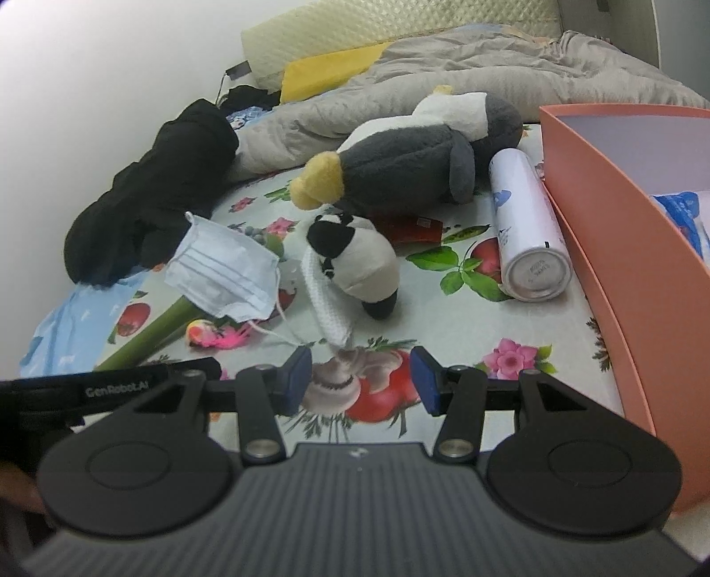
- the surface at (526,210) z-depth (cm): 25.0
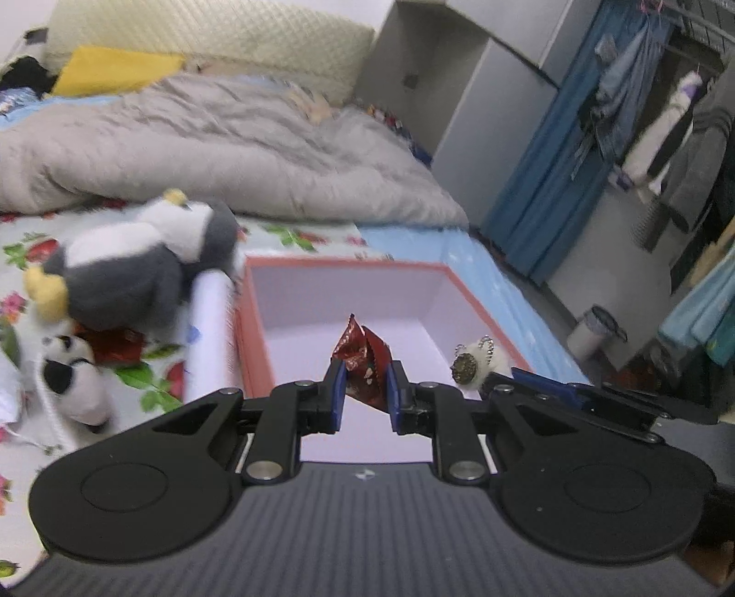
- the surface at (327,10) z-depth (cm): 141.6
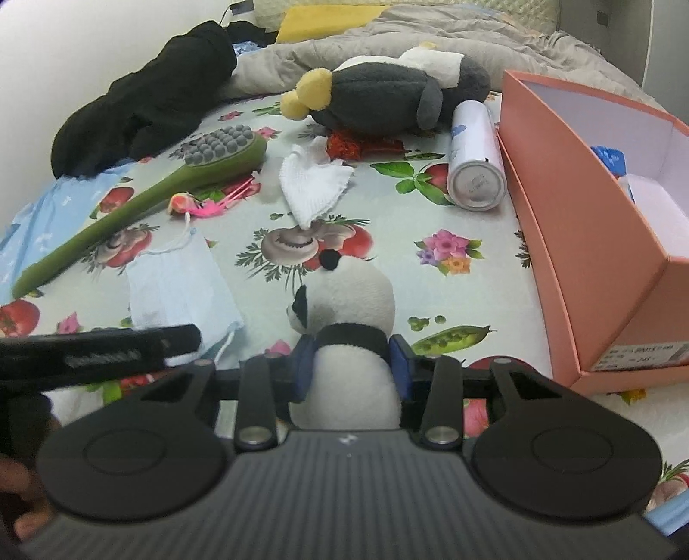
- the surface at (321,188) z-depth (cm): 33.2
